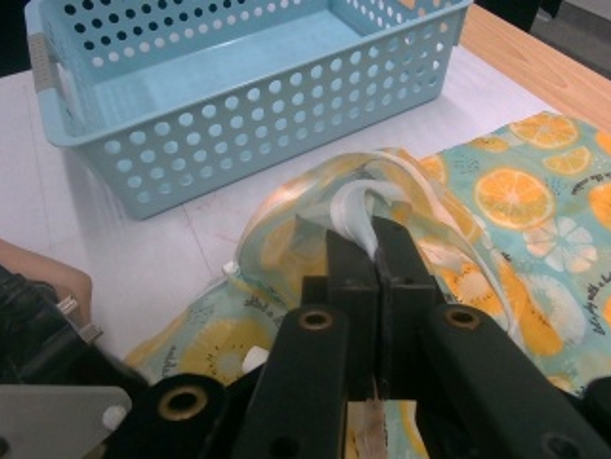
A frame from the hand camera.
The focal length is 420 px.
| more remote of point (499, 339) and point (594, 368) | Point (594, 368). |
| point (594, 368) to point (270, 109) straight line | 23.8 centimeters. |
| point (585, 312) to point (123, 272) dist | 28.0 centimeters. |
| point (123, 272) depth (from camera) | 27.6 centimeters. |
